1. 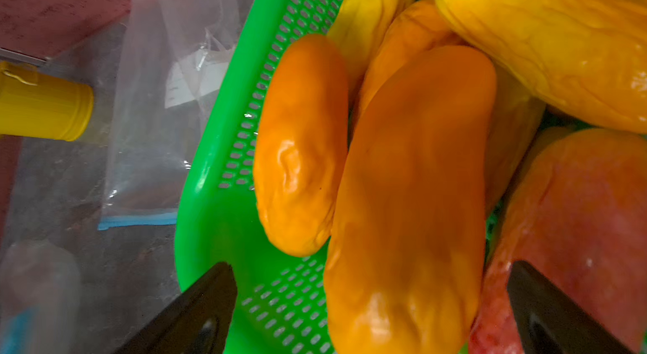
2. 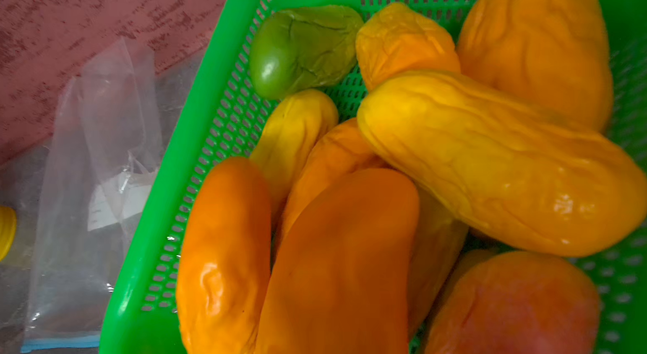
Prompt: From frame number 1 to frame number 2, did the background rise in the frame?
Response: no

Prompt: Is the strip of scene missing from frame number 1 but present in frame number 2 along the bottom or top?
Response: top

